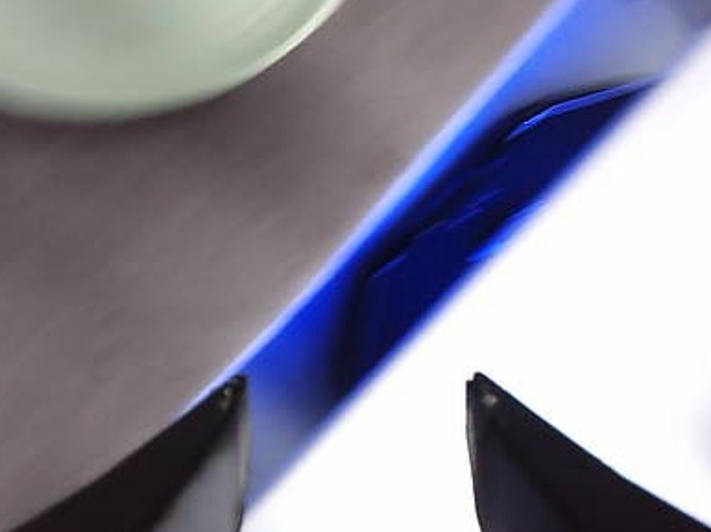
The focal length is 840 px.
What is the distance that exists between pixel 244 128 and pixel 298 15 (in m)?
0.04

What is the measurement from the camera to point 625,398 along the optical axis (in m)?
0.30

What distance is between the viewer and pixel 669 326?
0.992 feet

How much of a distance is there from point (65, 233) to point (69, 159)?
0.086ft

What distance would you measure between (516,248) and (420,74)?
0.07m

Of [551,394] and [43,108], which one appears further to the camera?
[551,394]

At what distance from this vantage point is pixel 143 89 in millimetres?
284

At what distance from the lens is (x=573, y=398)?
0.996 ft

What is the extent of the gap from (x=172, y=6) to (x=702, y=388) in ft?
0.76

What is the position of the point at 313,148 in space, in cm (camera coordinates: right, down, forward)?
(-1.5, -4.2, 30.1)

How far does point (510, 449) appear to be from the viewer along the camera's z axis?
10.4 centimetres

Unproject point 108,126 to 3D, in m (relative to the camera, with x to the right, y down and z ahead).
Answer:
(-0.088, -0.050, 0.297)

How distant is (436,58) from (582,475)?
229 mm

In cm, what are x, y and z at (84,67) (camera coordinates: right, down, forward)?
(-9.3, -6.8, 28.6)

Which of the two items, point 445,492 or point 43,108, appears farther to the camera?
point 445,492

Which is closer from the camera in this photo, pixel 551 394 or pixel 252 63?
pixel 252 63

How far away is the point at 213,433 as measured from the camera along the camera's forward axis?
0.356 feet

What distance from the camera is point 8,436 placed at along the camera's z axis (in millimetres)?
296

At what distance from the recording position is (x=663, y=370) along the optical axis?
0.30 m

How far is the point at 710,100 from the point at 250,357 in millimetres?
191

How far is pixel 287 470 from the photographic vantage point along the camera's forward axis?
1.044ft
